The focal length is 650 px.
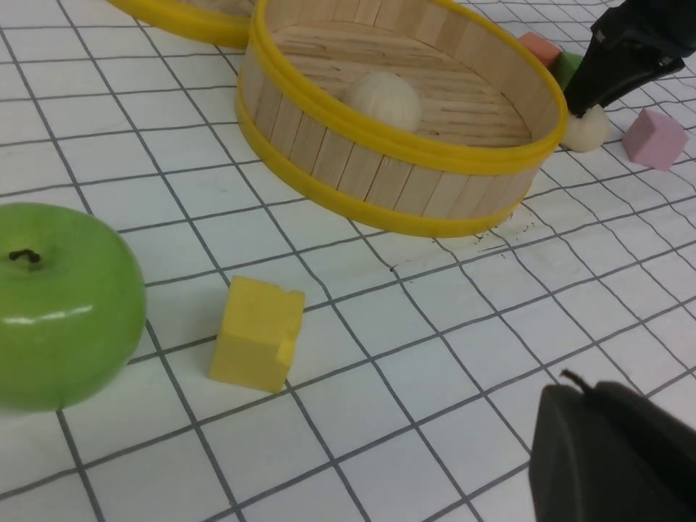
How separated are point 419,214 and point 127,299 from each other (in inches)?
8.17

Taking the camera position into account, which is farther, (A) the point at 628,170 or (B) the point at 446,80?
(A) the point at 628,170

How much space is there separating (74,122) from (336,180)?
0.524 feet

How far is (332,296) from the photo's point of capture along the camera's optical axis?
35.8cm

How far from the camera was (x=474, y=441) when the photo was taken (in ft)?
1.052

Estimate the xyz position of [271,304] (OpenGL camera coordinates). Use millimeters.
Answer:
(-34, -20, -293)

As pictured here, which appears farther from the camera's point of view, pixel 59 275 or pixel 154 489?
pixel 154 489

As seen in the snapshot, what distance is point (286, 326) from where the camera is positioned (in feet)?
0.944

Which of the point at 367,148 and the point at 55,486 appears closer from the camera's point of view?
the point at 55,486

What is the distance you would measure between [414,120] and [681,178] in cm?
31.1

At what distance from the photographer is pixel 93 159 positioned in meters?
0.371

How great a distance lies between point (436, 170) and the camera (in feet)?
1.240

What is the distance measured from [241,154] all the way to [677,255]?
1.081 feet

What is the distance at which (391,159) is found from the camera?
0.373 meters

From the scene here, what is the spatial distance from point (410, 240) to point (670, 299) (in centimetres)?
19.0

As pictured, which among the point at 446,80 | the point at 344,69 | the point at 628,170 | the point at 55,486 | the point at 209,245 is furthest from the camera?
the point at 628,170

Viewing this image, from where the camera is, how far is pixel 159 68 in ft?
1.489

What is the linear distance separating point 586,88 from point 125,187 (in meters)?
0.344

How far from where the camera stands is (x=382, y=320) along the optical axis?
35.8 centimetres

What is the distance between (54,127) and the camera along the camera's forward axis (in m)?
0.379

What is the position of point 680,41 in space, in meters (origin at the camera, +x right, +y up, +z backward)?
(0.224, 0.148, -0.453)

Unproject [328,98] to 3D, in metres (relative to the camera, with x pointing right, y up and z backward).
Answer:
(-0.011, 0.091, -0.369)

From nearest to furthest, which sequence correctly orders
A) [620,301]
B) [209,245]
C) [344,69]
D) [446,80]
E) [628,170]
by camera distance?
[209,245] < [620,301] < [344,69] < [446,80] < [628,170]
